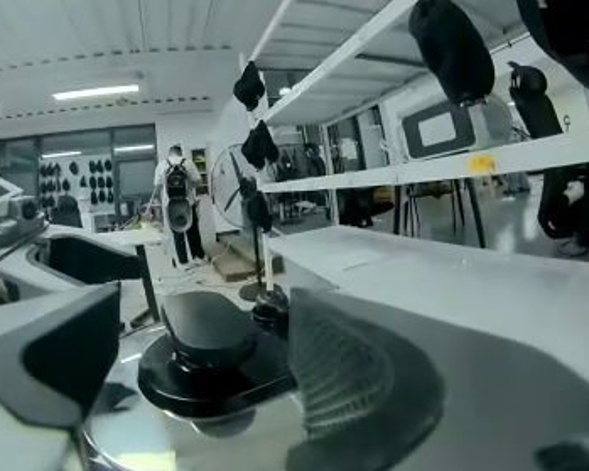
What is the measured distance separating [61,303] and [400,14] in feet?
2.740

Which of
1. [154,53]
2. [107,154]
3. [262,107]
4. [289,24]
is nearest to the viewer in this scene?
[289,24]

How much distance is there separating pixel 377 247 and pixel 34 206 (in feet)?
4.577

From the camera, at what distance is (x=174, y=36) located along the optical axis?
83.26 inches

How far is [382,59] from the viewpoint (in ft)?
2.822

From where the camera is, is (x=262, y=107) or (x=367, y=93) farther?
(x=262, y=107)

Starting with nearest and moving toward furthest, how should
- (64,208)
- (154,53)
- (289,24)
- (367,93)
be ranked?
(289,24), (367,93), (64,208), (154,53)

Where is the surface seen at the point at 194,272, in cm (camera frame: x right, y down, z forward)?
(-122.6, 51.5, 314.3)

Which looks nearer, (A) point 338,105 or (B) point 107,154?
(A) point 338,105

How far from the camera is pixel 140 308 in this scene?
208.3 cm

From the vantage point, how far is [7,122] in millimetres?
2371

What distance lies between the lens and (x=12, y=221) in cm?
12.8

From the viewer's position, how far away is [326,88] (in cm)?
106.9

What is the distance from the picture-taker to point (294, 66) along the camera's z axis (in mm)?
1649

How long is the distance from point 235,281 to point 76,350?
2933 millimetres

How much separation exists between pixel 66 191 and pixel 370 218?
188.22 inches

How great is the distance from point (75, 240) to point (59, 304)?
19.5 centimetres

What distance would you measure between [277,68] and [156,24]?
162.7 cm

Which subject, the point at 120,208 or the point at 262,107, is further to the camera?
the point at 120,208

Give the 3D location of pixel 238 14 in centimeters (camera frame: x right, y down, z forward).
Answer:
(-42.6, -233.1, 204.8)

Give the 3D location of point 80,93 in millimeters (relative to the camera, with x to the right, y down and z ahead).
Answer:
(-2697, -1766, 2144)

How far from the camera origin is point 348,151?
5989 mm

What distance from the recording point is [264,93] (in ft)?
4.620
